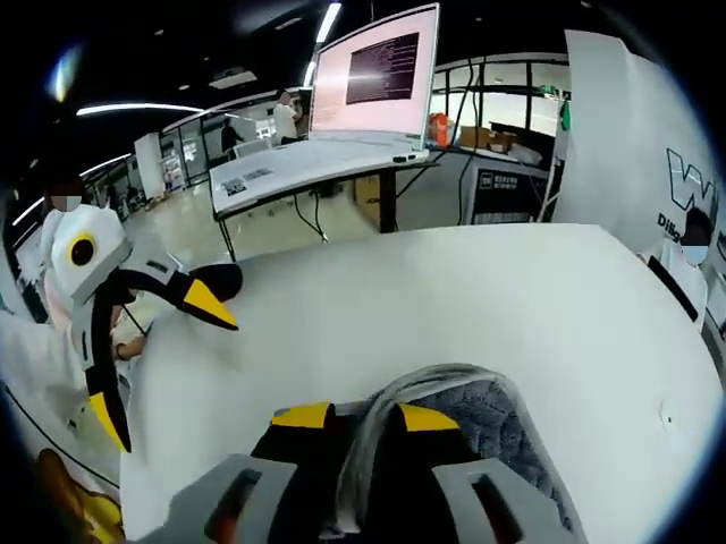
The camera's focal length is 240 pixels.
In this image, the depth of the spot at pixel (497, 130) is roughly 247.6 centimetres.
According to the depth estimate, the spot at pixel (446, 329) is 22.1 centimetres from the camera.
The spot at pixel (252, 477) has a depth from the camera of 4.6 centimetres.
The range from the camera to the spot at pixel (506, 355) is 19.1 centimetres.
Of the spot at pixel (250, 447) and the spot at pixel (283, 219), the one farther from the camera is the spot at pixel (283, 219).
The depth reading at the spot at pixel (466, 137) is 197.1 centimetres.
